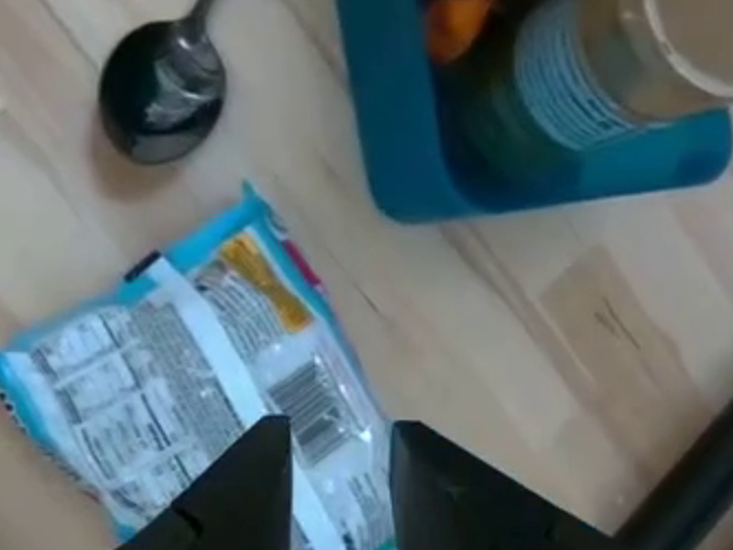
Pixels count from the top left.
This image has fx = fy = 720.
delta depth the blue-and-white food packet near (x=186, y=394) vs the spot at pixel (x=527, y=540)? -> 14.9cm
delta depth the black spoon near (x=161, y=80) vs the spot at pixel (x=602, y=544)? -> 17.3cm
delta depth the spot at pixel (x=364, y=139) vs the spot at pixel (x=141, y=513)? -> 8.3cm
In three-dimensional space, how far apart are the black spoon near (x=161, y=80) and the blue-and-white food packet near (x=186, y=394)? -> 10.7cm
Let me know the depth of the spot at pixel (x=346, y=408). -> 24.4cm
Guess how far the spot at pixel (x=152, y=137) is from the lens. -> 23.4cm
